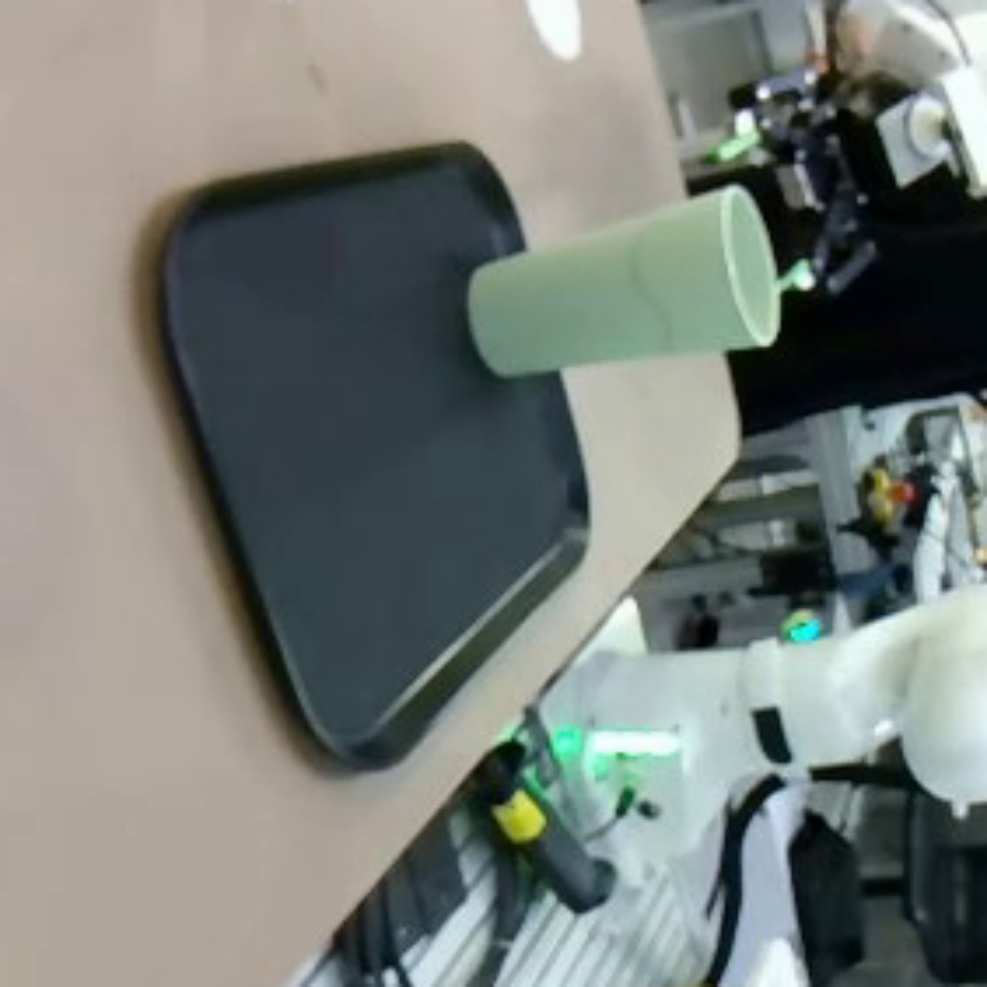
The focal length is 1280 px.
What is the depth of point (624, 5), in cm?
102.8
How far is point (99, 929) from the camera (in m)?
0.40
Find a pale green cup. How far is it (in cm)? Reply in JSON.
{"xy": [677, 281], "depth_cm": 64.4}
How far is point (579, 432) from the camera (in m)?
0.83
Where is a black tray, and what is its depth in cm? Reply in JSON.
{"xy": [397, 488], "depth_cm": 61.3}
